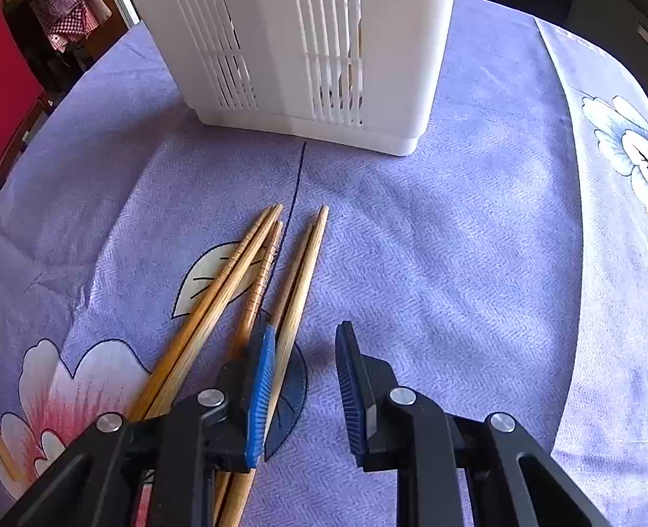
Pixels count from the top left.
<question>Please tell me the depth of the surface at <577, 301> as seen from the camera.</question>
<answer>~12.8 centimeters.</answer>
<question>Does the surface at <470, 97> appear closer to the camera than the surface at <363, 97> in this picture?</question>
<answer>No.</answer>
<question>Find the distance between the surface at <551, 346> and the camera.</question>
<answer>~12.2 centimeters.</answer>
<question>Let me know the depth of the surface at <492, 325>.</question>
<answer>~12.8 centimeters.</answer>
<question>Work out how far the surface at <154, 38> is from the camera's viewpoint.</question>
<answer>~11.8 centimeters.</answer>
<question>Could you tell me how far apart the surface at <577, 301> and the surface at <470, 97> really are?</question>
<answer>~13.8 centimeters.</answer>
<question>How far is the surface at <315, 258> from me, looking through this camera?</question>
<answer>~14.3 centimeters.</answer>
